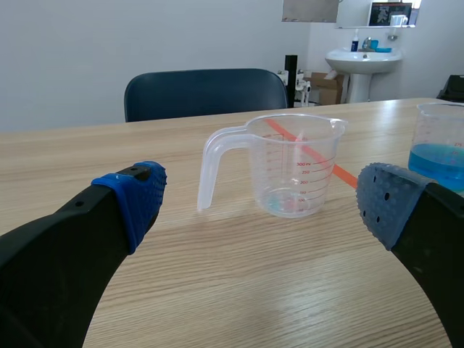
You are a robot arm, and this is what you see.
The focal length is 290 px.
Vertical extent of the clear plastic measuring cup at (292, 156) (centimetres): 8.8
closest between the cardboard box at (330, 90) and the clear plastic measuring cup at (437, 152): clear plastic measuring cup
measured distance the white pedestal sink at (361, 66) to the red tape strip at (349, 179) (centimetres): 207.7
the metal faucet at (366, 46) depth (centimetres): 234.3
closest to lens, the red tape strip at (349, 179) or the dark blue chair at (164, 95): red tape strip
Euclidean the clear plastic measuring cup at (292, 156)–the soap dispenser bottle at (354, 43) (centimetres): 259.5
